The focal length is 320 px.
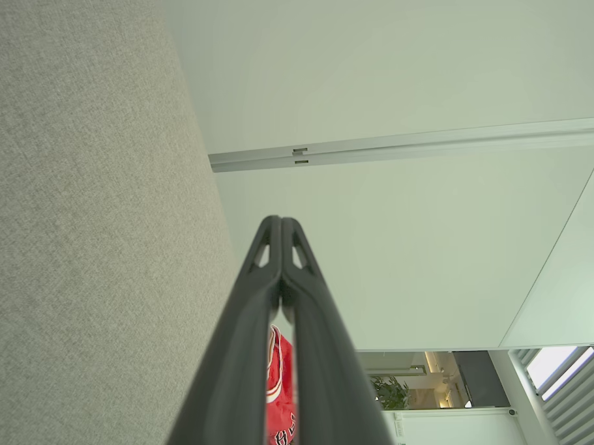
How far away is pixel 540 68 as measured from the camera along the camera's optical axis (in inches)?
25.33

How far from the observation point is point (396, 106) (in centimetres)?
69.5

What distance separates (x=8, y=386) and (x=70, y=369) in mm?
37

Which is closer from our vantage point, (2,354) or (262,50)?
(2,354)

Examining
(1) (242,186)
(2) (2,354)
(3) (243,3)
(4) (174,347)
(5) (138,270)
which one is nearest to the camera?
(2) (2,354)

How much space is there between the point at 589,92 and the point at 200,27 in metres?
0.802

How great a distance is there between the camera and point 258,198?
85.7cm

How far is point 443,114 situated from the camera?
0.710 metres

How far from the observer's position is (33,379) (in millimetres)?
154

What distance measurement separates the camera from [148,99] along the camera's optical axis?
0.851ft

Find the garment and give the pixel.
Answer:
(280, 389)

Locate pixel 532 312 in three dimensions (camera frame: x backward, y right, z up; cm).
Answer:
(-119.8, 84.2, -32.2)

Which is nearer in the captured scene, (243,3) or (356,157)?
(243,3)

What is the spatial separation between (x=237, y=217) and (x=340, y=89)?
0.439m

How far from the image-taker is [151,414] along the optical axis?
0.842ft

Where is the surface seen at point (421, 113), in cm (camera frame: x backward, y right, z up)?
(-70.7, 27.1, 23.9)

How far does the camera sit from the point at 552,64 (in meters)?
0.637

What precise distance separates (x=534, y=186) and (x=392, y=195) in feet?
1.150
